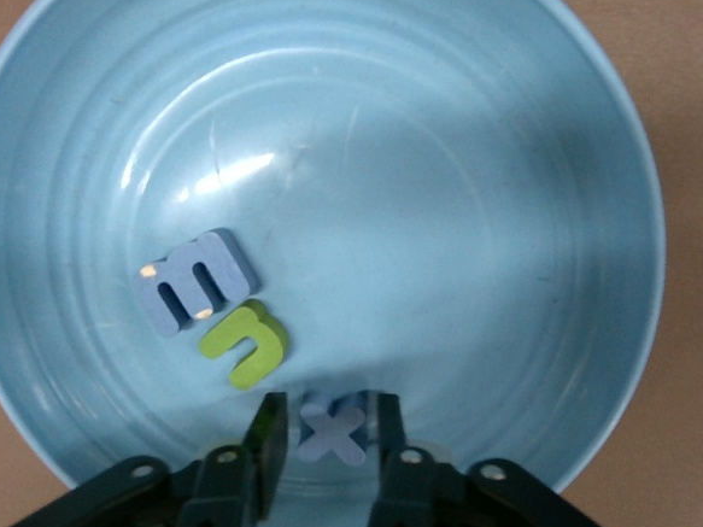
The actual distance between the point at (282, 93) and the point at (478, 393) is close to 5 inches.
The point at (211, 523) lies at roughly 3 inches from the camera.
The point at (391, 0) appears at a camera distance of 5 inches.
